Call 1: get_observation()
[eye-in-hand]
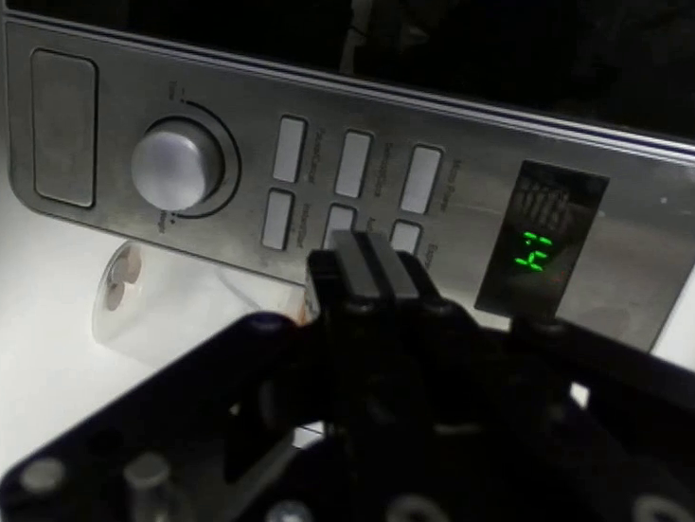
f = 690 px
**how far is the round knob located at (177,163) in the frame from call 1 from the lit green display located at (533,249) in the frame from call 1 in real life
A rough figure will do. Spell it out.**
twelve centimetres

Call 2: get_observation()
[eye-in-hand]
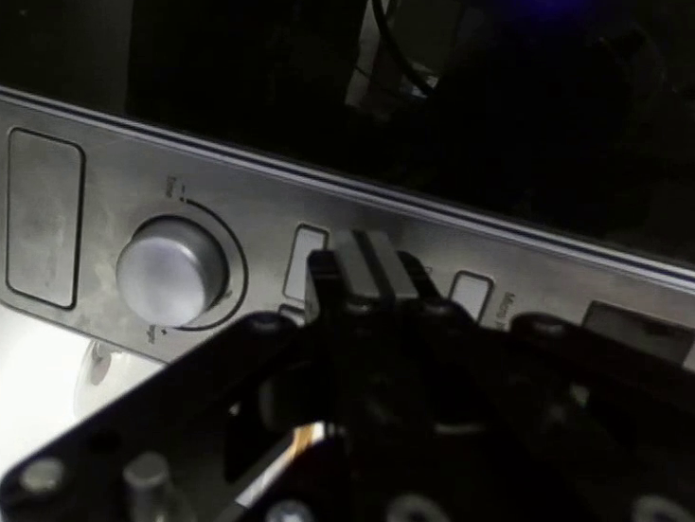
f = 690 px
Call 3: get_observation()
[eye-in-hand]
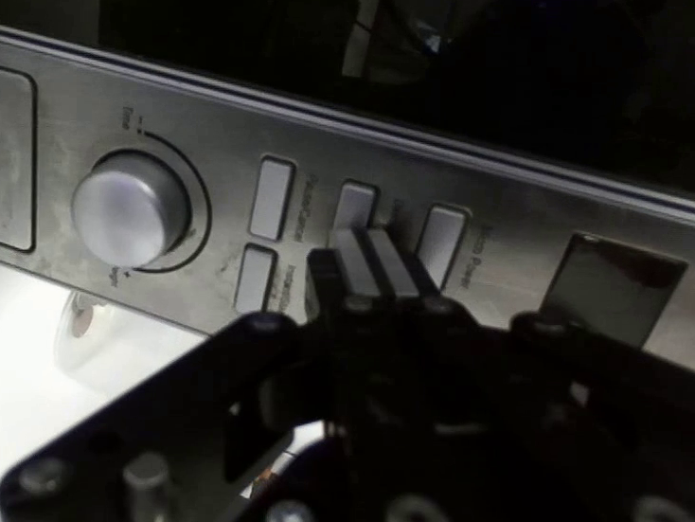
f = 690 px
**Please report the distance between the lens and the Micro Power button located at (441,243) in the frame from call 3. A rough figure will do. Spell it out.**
seventeen centimetres

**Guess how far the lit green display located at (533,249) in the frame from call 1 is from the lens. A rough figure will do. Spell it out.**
twenty-one centimetres

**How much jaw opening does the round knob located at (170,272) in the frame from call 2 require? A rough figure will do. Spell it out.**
three centimetres

